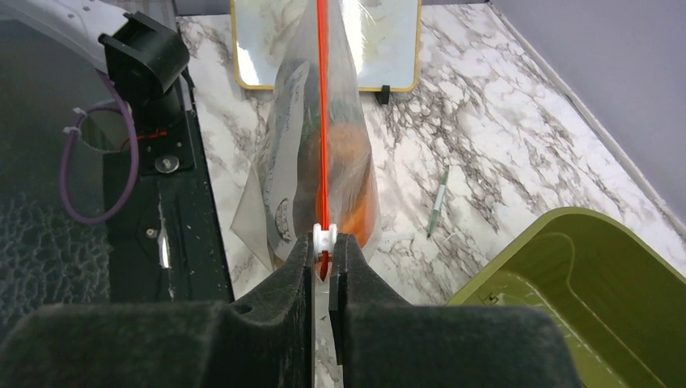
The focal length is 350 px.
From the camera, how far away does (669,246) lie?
0.563 m

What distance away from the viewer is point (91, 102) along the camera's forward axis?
501mm

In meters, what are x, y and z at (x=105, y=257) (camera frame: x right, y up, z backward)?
(-0.277, -0.070, -0.401)

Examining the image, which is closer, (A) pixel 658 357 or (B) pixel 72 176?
(A) pixel 658 357

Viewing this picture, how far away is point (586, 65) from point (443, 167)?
427 mm

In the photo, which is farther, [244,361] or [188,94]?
[188,94]

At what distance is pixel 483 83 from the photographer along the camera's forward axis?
68.7 cm

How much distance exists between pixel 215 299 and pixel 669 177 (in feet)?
2.534

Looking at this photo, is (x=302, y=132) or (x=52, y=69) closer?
(x=302, y=132)

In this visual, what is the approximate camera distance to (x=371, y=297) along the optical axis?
0.080 m

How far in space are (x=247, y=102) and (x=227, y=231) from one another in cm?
22.5

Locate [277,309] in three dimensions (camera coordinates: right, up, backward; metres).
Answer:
(-0.014, -0.023, -0.071)

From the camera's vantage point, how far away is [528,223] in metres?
0.536

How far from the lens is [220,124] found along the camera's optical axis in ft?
1.731

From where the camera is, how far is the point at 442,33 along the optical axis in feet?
2.462

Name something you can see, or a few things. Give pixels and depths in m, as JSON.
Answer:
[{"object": "white slider", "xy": [323, 235], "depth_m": 0.135}]

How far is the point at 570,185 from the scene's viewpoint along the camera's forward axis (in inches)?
23.28

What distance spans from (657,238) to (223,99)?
2.423 ft
